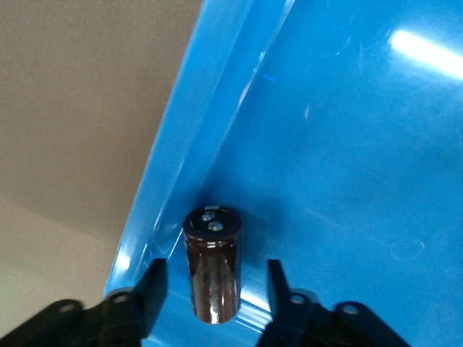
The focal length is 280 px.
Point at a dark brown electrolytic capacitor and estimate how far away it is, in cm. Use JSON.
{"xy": [213, 271], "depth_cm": 12.9}
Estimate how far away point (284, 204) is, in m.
0.15
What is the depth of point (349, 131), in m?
0.12
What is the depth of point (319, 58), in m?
0.11
